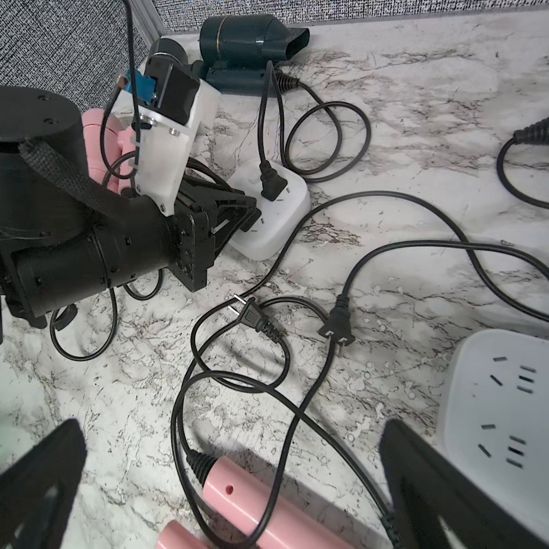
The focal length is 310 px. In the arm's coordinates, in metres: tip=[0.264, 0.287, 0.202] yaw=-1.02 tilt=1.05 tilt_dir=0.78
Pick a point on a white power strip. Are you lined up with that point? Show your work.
White power strip: at (536, 433)
Spot straight below the gripper: (322, 456)
Error right in the image ~ 0.133 m
Error up in the image ~ 0.011 m
Image right, in the arm's axes = (cos(yaw), sin(yaw)) = (cos(-1.02), sin(-1.02)) = (0.523, -0.852)
Image up, in the arm's axes = (-sin(yaw), cos(yaw)) = (0.852, 0.523)
Move = error right * image right + error up * image up = 0.133 * (0.523, -0.852) + 0.011 * (0.852, 0.523) = (0.079, -0.108) m
Goal = tip + move = (0.264, 0.287) + (0.079, -0.108) = (0.343, 0.179) m
Length of the move = sqrt(0.079**2 + (-0.108)**2) = 0.134 m
Lined up (within 0.02 m)? 0.134 >= 0.02, so no
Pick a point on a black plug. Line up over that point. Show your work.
Black plug: at (274, 181)
Spot straight below the gripper: (322, 456)
Error right in the image ~ -0.009 m
Error up in the image ~ 0.231 m
Image right, in the arm's axes = (cos(yaw), sin(yaw)) = (cos(-1.02), sin(-1.02)) = (0.523, -0.852)
Image up, in the arm's axes = (-sin(yaw), cos(yaw)) = (0.852, 0.523)
Move = error right * image right + error up * image up = -0.009 * (0.523, -0.852) + 0.231 * (0.852, 0.523) = (0.192, 0.128) m
Goal = tip + move = (0.264, 0.287) + (0.192, 0.128) = (0.456, 0.415) m
Length of the move = sqrt(0.192**2 + 0.128**2) = 0.231 m
Already lined up (within 0.02 m)? 0.231 >= 0.02, so no
